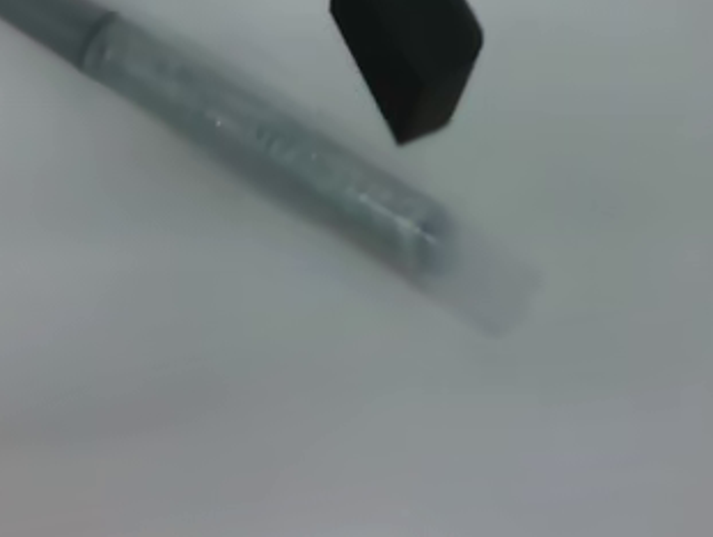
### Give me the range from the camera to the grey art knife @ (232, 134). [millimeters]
That's 263 mm.

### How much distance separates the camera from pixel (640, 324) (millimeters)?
257 mm.

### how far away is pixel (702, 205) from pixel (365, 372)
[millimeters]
approx 73 mm

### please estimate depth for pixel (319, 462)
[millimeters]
250 mm or so.

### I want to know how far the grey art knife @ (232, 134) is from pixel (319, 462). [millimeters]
I'd say 63 mm.

